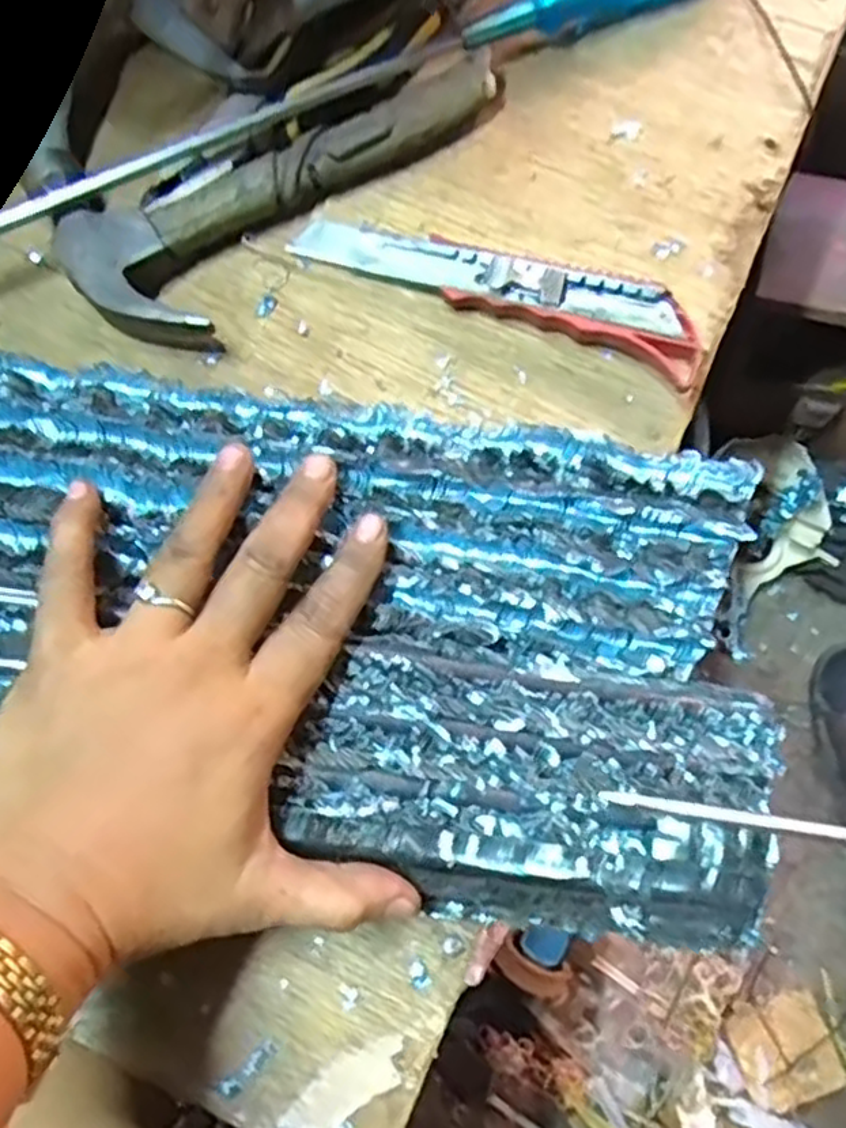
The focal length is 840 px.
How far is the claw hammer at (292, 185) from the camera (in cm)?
35.7
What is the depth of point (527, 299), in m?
0.342
